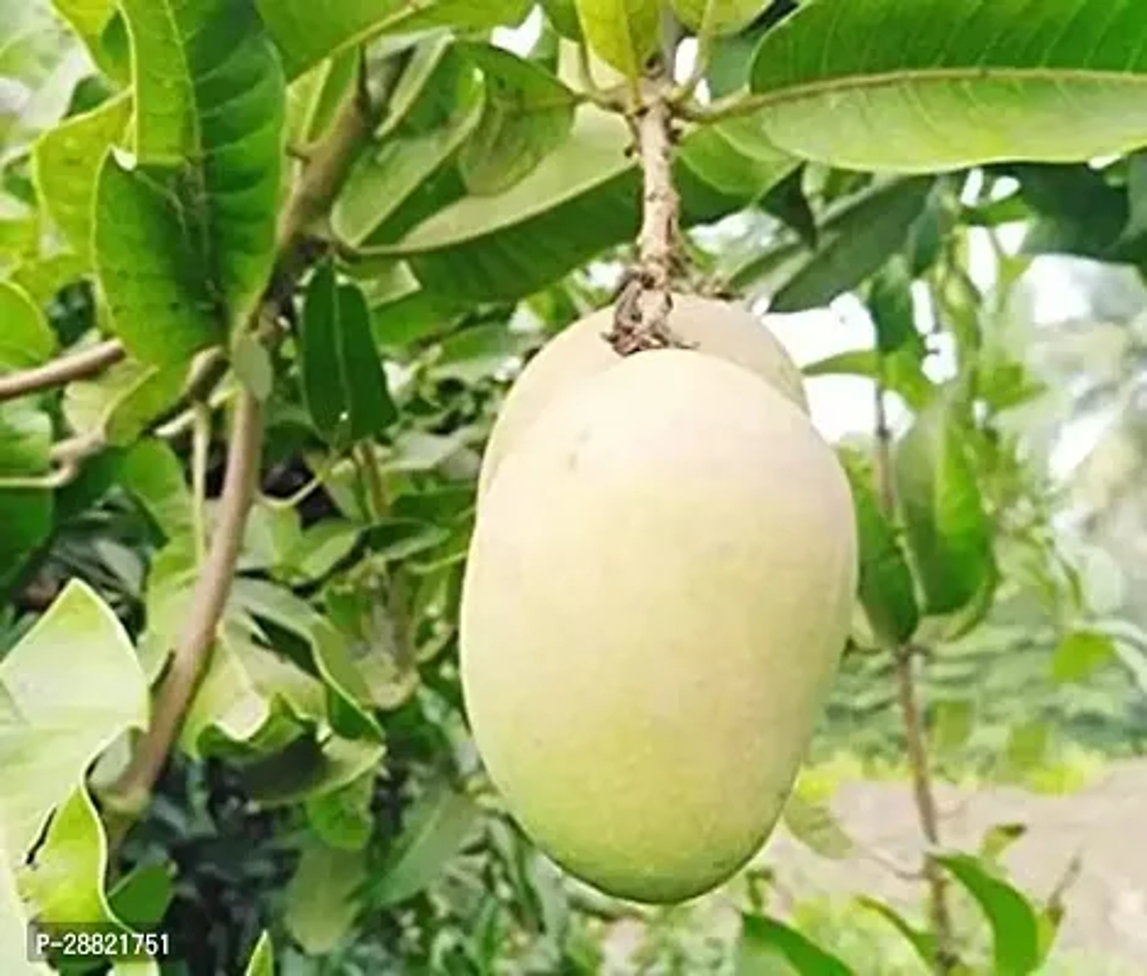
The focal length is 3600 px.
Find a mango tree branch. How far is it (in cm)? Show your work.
Location: (247, 452)
Edge pixels: (115, 840), (401, 57)
Apparent size = sqrt((401 - 115)**2 + (840 - 57)**2) = 834 px
Physical size ~ 23.6 cm
Depth = focal length * physical size / apparent size = 3600 * 23.6 / 834 = 101.9 cm
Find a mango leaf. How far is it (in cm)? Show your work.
Location: (545, 215)
Edge pixels: (413, 269), (686, 162)
Apparent size = sqrt((686 - 413)**2 + (269 - 162)**2) = 293 px
Physical size ~ 8.4 cm
Depth = focal length * physical size / apparent size = 3600 * 8.4 / 293 = 103.2 cm
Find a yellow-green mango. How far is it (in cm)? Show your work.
Location: (657, 618)
Edge pixels: (618, 896), (691, 355)
Apparent size = sqrt((691 - 618)**2 + (896 - 355)**2) = 546 px
Physical size ~ 11.8 cm
Depth = focal length * physical size / apparent size = 3600 * 11.8 / 546 = 77.8 cm
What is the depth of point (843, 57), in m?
0.862
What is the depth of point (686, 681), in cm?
76.5
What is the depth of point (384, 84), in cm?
102.6
